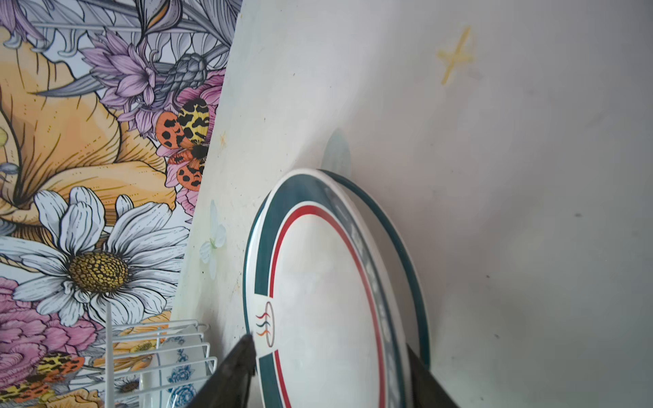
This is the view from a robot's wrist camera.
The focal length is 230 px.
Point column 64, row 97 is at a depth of 11 in.
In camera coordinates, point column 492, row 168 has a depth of 4 in.
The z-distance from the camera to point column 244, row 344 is 3 in.
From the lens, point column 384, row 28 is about 6 in away.
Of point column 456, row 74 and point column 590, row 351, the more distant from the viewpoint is point column 456, row 74.
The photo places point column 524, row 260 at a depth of 4 in.
